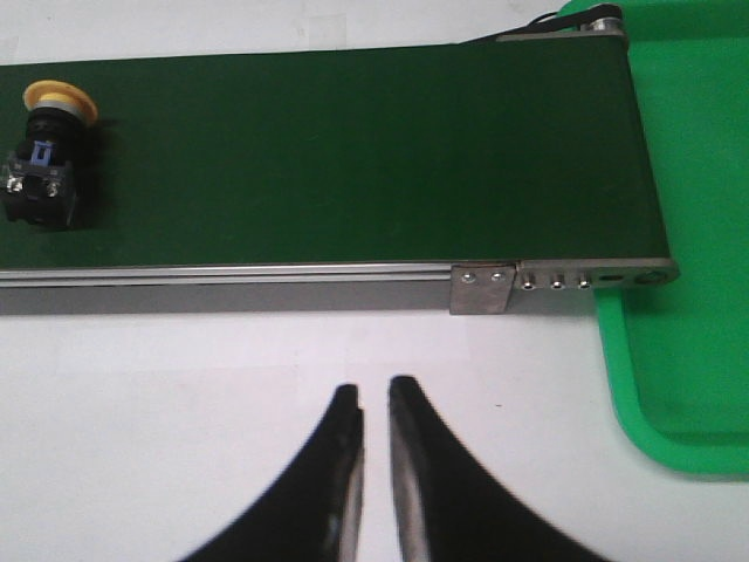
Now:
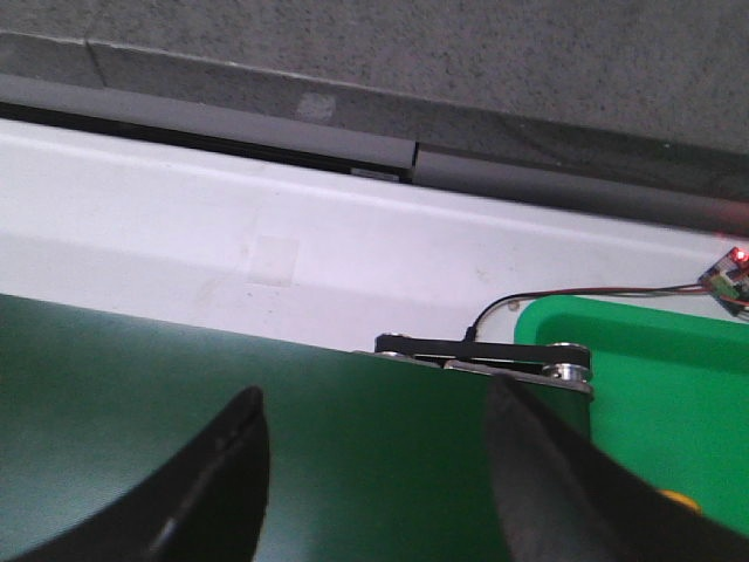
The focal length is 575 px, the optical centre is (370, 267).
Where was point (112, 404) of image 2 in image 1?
[233, 116]
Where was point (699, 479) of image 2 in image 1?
[736, 121]
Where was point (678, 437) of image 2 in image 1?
[713, 93]
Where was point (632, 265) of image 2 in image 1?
out of view
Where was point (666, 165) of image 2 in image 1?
out of view
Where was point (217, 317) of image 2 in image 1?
hidden
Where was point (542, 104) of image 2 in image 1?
out of view
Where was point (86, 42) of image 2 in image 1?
out of view
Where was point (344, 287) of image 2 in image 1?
[394, 40]
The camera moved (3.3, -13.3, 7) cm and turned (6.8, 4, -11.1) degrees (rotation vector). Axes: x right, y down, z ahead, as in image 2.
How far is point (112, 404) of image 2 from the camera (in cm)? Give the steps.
In image 1: (233, 116)
Lens distortion: small
Corrected for the turn = (233, 116) rotated by (-6.8, -4, 11.1) degrees = (219, 158)
Shift in y = 158 − 404 = -246 px
Pixels from centre = 158 − 267 = -109 px
Depth = (focal length × move down − pixels from centre × move ahead) ÷ shift = (575 × (-13.3) − (-109) × 7) ÷ (-246) = (-7647.5 − (-763)) ÷ (-246) = -6884.5 ÷ (-246) = 28.0 cm
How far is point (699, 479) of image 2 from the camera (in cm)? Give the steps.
In image 1: (736, 121)
Lens distortion: small
Corrected for the turn = (736, 121) rotated by (-6.8, -4, 11.1) degrees = (690, 261)
Shift in y = 261 − 479 = -218 px
Pixels from centre = 261 − 267 = -6 px
Depth = (focal length × move down − pixels from centre × move ahead) ÷ shift = (575 × (-13.3) − (-6) × 7) ÷ (-218) = (-7647.5 − (-42)) ÷ (-218) = -7605.5 ÷ (-218) = 34.9 cm
